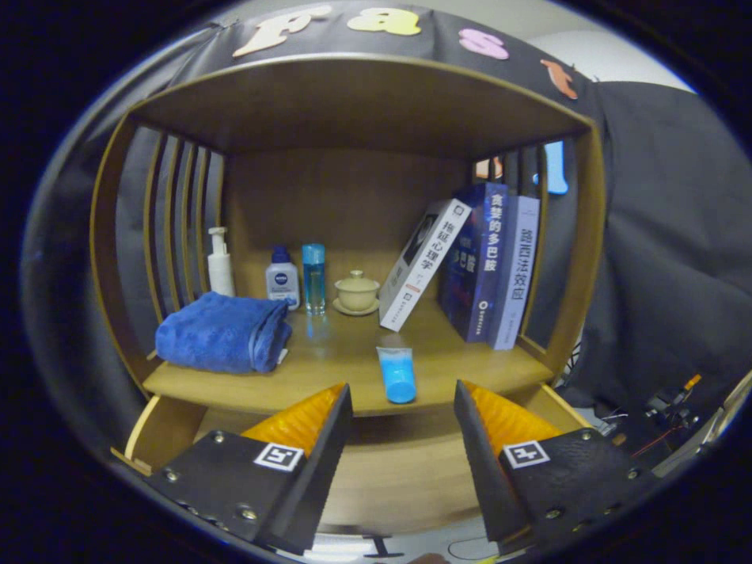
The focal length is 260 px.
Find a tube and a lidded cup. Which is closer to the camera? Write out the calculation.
Tube: pixel (397, 374), depth ≈ 24.8 cm
Lidded cup: pixel (357, 293), depth ≈ 44.0 cm
Comparison: 24.8 < 44.0
Answer: tube
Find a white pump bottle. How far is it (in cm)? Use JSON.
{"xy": [218, 262], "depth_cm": 36.9}
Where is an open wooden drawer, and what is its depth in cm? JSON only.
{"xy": [400, 477], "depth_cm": 22.2}
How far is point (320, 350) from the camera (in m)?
0.333
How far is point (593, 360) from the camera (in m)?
0.878
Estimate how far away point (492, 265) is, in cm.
34.2
